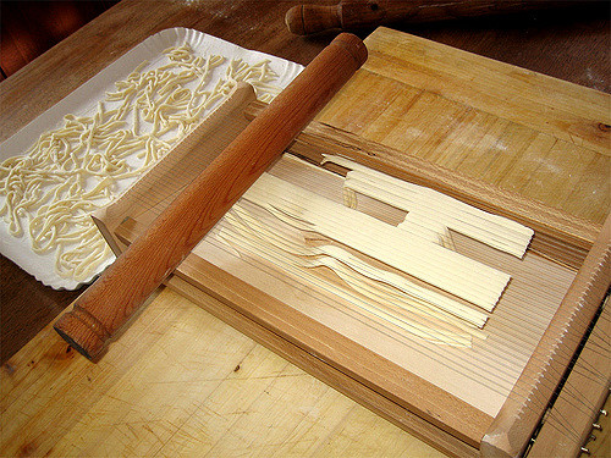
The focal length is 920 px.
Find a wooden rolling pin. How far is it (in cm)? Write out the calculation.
Position in the image: (205, 202)
Edge pixels: (71, 343), (359, 40)
Size in the image = √((359 - 71)² + (343 - 40)²) = 418 px
Physical size ≈ 33.0 cm
Depth = focal length · physical size / size in the image = 920 · 33.0 / 418 = 72.6 cm
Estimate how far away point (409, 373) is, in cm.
64.1
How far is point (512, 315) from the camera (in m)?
0.672
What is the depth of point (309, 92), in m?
0.815
